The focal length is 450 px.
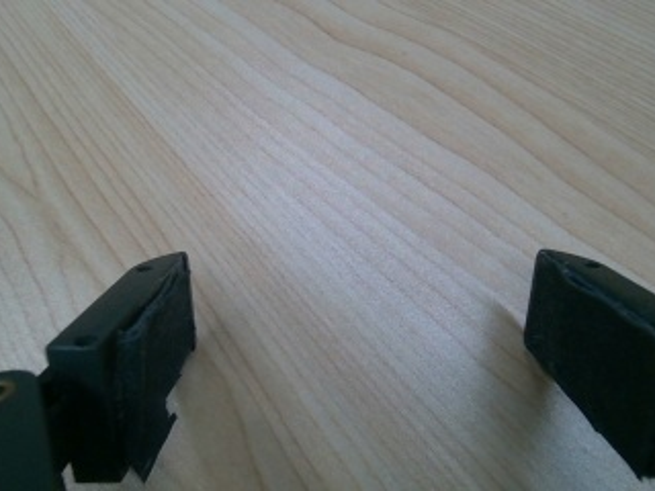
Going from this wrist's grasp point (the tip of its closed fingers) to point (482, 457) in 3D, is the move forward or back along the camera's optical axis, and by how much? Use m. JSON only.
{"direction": "back", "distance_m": 0.021}

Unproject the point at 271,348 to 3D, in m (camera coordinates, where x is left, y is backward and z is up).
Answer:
(0.013, -0.101, -0.024)

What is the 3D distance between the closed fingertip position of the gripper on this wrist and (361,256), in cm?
0.6

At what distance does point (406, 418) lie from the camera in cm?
9.5

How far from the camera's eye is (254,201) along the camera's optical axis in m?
0.12

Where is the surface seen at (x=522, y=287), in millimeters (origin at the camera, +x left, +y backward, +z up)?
(-48, -110, -10)

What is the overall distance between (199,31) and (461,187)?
10.6cm

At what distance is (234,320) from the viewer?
0.10 m

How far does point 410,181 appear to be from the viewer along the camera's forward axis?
0.411ft

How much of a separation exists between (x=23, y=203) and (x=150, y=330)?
0.259ft

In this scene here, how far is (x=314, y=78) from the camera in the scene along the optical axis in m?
0.14

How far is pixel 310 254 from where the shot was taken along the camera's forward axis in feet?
0.37

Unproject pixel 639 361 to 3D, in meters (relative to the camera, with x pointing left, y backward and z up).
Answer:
(-0.044, -0.063, -0.016)

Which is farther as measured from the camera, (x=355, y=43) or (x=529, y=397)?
(x=355, y=43)

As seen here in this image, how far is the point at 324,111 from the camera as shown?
137mm

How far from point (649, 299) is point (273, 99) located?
0.367 ft

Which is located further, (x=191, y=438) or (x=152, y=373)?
(x=191, y=438)

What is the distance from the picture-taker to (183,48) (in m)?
0.15

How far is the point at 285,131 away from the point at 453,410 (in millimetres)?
88

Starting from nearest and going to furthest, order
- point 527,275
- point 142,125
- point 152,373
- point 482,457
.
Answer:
1. point 152,373
2. point 482,457
3. point 527,275
4. point 142,125

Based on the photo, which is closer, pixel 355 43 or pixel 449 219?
pixel 449 219

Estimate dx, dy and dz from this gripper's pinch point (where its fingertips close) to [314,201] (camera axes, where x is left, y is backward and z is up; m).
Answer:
(0.011, -0.009, 0.020)

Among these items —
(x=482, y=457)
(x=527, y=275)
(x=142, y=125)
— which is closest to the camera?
(x=482, y=457)

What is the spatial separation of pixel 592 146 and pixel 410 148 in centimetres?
5.4

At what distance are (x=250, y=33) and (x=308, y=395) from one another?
125 millimetres

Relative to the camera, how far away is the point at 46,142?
0.426 feet

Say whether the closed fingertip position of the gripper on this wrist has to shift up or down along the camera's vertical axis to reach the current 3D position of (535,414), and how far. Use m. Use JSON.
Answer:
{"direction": "down", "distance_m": 0.028}
